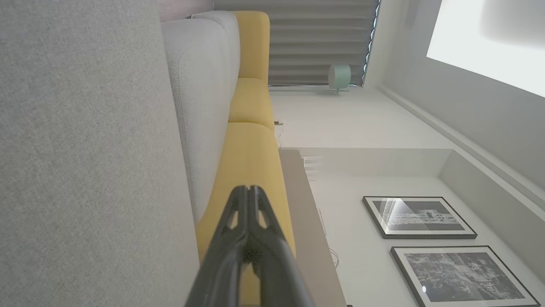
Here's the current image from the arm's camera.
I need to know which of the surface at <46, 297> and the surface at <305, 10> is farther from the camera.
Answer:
surface at <305, 10>
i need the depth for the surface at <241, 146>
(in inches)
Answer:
58.5
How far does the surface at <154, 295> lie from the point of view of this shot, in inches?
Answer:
12.4
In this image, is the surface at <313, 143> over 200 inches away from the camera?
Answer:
no
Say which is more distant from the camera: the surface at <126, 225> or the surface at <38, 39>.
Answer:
surface at <126, 225>
